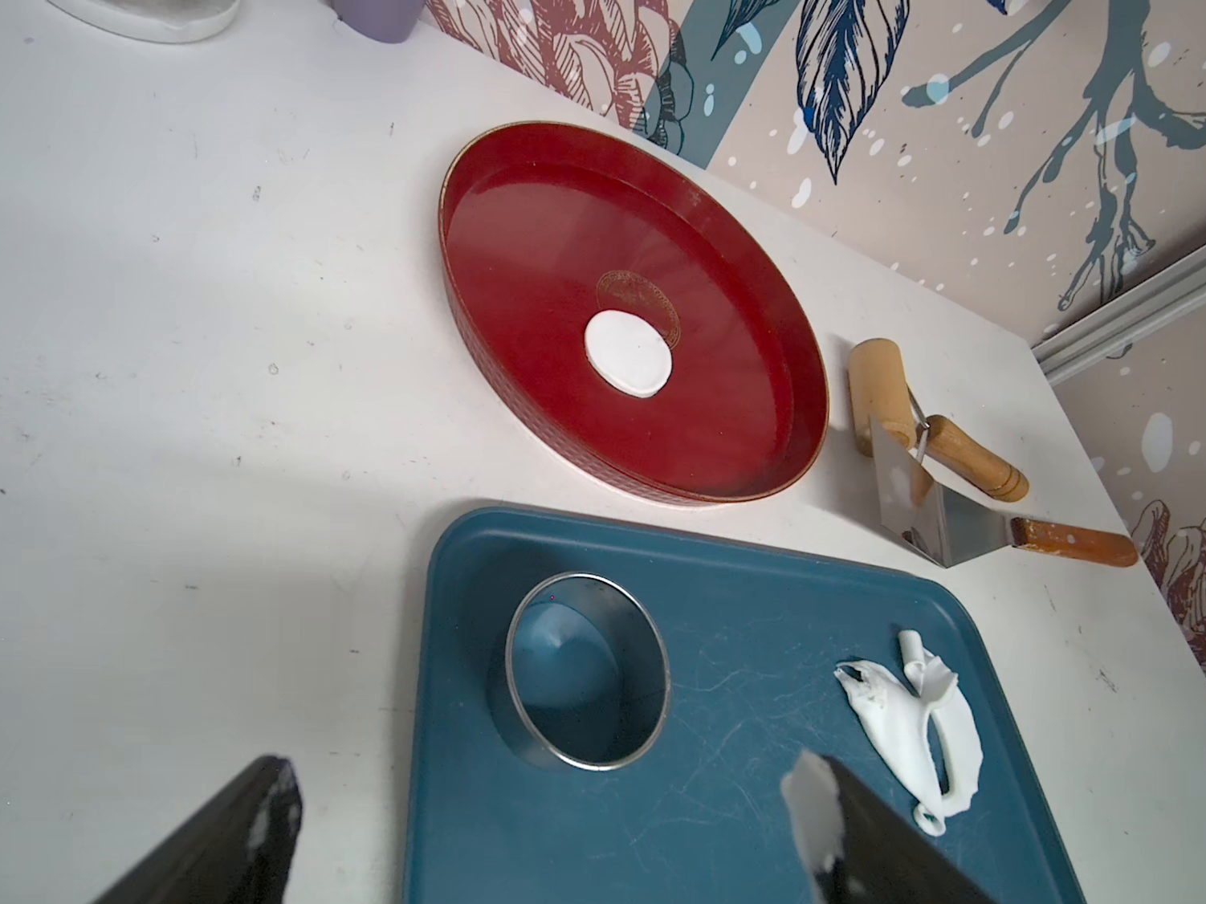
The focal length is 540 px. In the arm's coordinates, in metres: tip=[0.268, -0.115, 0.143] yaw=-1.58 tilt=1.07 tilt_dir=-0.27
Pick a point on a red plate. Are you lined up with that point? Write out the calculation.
Red plate: pixel (574, 229)
Spot straight below the gripper: (397, 800)
Gap right in the picture ≈ 0.079 m
Gap up in the picture ≈ 0.343 m
Picture right, in the arm's axes = (cos(yaw), sin(yaw)) = (cos(-1.58), sin(-1.58)) = (-0.009, -1.000)
Picture up, in the arm's axes = (-sin(yaw), cos(yaw)) = (1.000, -0.009)
Move = gap right × picture right + gap up × picture up = 0.079 × (-0.009, -1.000) + 0.343 × (1.000, -0.009) = (0.342, -0.082) m
Goal = tip + move = (0.268, -0.115) + (0.342, -0.082) = (0.610, -0.197) m
Length of the move = √(0.342² + (-0.082)²) = 0.352 m
Lined up (within 0.02 m)? 0.352 ≥ 0.02, so no
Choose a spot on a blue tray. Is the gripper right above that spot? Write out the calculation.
Blue tray: pixel (638, 865)
Spot straight below the gripper: (397, 800)
Gap right in the picture ≈ 0.099 m
Gap up in the picture ≈ -0.021 m
Picture right, in the arm's axes = (cos(yaw), sin(yaw)) = (cos(-1.58), sin(-1.58)) = (-0.009, -1.000)
Picture up, in the arm's axes = (-sin(yaw), cos(yaw)) = (1.000, -0.009)
Move = gap right × picture right + gap up × picture up = 0.099 × (-0.009, -1.000) + (-0.021) × (1.000, -0.009) = (-0.022, -0.099) m
Goal = tip + move = (0.268, -0.115) + (-0.022, -0.099) = (0.246, -0.214) m
Length of the move = √((-0.022)² + (-0.099)²) = 0.101 m
Lined up (within 0.02 m)? 0.101 ≥ 0.02, so no
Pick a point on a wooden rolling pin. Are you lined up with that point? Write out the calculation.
Wooden rolling pin: pixel (879, 386)
Spot straight below the gripper: (397, 800)
Gap right in the picture ≈ 0.332 m
Gap up in the picture ≈ 0.266 m
Picture right, in the arm's axes = (cos(yaw), sin(yaw)) = (cos(-1.58), sin(-1.58)) = (-0.009, -1.000)
Picture up, in the arm's axes = (-sin(yaw), cos(yaw)) = (1.000, -0.009)
Move = gap right × picture right + gap up × picture up = 0.332 × (-0.009, -1.000) + 0.266 × (1.000, -0.009) = (0.263, -0.334) m
Goal = tip + move = (0.268, -0.115) + (0.263, -0.334) = (0.531, -0.449) m
Length of the move = √(0.263² + (-0.334)²) = 0.425 m
Lined up (within 0.02 m)? 0.425 ≥ 0.02, so no
